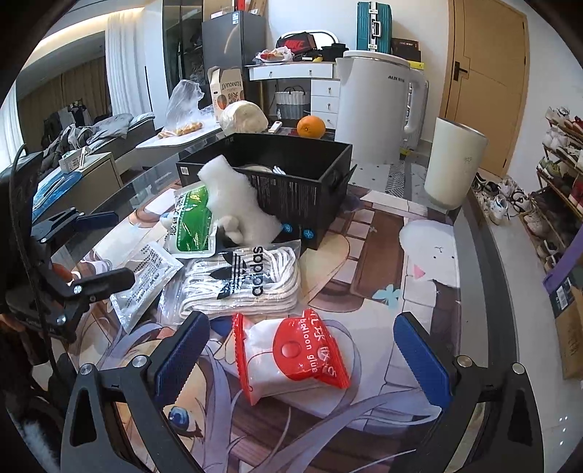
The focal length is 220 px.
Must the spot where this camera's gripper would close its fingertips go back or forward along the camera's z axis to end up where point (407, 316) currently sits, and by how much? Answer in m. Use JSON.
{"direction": "back", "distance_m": 0.030}

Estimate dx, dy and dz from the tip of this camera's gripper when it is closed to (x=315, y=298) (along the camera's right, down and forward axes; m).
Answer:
(0.010, 0.002, 0.051)

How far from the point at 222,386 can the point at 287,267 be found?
0.103 metres

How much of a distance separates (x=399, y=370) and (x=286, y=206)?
164 mm

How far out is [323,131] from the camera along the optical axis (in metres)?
0.457

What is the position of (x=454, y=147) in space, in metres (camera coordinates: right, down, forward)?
(0.200, -0.139, 0.220)

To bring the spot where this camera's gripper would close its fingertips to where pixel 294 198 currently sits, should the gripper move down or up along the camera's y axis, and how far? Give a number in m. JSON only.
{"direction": "up", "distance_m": 0.083}

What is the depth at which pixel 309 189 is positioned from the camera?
0.575 ft

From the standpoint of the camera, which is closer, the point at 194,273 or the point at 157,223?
the point at 194,273

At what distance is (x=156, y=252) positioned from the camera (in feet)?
0.609

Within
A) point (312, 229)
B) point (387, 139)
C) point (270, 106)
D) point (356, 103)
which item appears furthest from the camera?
point (270, 106)

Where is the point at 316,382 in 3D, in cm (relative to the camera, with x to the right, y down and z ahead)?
(0.9, 8.1, 12.2)

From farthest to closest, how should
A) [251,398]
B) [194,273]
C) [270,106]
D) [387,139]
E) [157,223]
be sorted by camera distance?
[270,106]
[387,139]
[157,223]
[194,273]
[251,398]

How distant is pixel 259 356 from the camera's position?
0.124 metres

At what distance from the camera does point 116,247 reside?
22.0 cm

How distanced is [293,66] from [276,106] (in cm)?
55.3

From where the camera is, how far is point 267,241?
19.7cm

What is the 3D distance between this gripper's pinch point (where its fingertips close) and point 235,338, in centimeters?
5.3

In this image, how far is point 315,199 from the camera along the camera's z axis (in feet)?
0.592

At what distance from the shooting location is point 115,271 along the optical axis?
0.121 meters

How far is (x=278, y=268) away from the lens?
0.174 meters

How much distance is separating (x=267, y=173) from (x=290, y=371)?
152 mm

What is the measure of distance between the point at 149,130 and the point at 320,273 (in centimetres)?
209.1

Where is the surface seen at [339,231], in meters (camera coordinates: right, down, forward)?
(0.040, -0.022, 0.240)

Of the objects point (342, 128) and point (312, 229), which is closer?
point (312, 229)

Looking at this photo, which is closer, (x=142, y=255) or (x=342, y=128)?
(x=142, y=255)

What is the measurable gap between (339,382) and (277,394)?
4.1 cm
